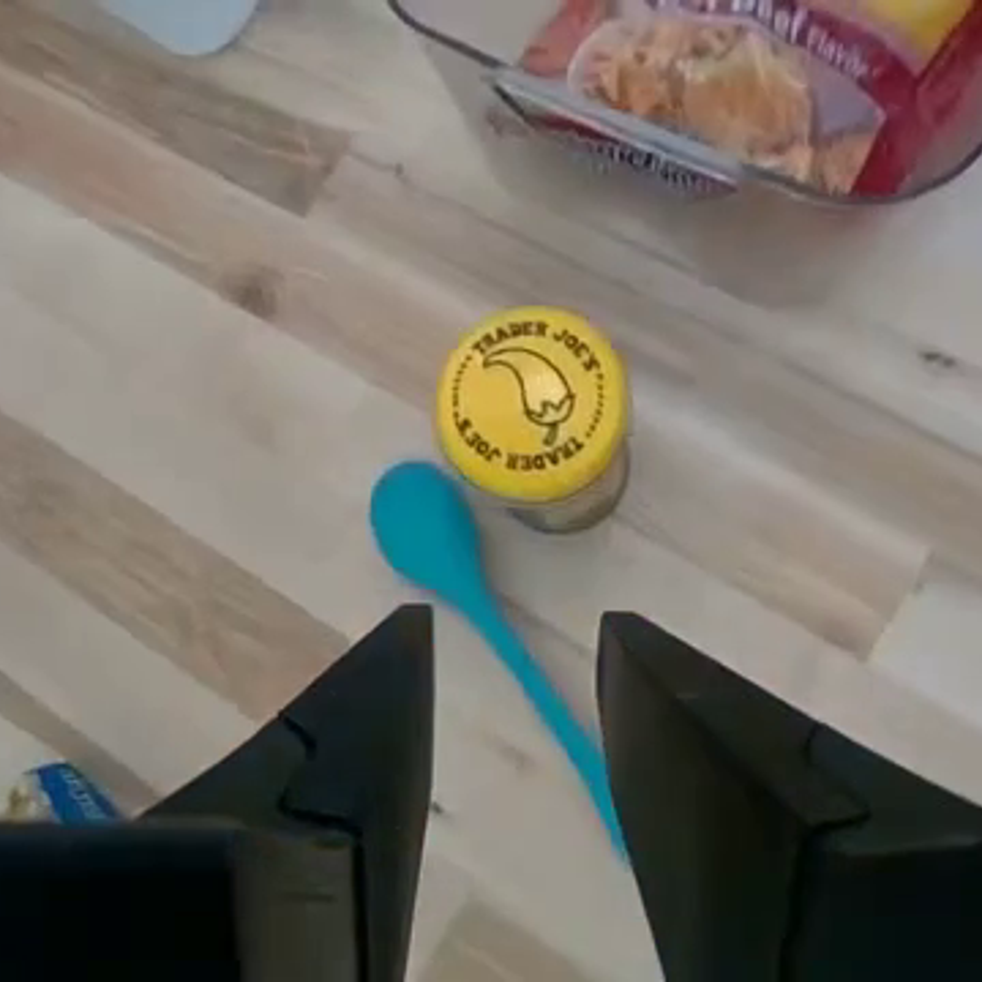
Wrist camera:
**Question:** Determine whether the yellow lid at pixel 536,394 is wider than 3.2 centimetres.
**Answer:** Yes

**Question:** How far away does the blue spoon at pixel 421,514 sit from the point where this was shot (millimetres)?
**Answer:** It's 323 millimetres away.

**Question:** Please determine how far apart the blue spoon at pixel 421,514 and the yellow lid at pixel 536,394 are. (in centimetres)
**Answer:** Around 11.4 centimetres, point to point.

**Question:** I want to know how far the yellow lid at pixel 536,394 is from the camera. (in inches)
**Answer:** I'd estimate 8.5 inches.

